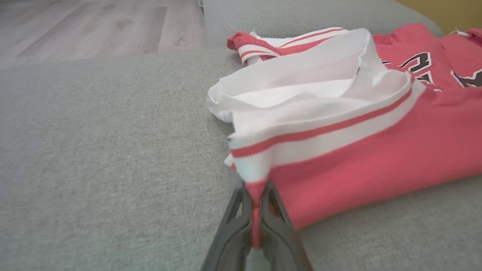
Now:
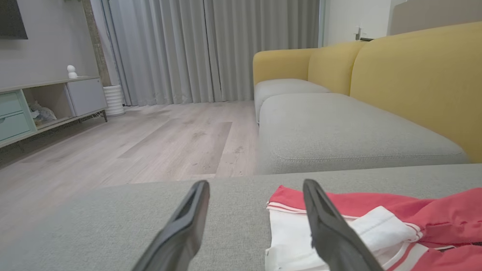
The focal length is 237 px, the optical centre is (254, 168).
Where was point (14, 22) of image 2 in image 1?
out of view
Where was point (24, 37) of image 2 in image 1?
out of view
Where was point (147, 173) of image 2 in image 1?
hidden
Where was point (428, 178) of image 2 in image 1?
hidden
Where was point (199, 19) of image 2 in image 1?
out of view
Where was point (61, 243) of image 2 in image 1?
out of view
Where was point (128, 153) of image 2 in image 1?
[30, 49]
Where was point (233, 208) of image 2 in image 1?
[183, 82]
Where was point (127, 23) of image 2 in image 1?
out of view
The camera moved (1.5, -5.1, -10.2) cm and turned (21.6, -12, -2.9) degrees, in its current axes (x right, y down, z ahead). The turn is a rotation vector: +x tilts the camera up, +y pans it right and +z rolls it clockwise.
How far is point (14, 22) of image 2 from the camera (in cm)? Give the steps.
In image 1: out of view, so can't triangulate
Depth ≈ 182.7 cm
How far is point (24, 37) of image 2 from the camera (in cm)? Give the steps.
In image 1: out of view, so can't triangulate
Depth ≈ 193.0 cm
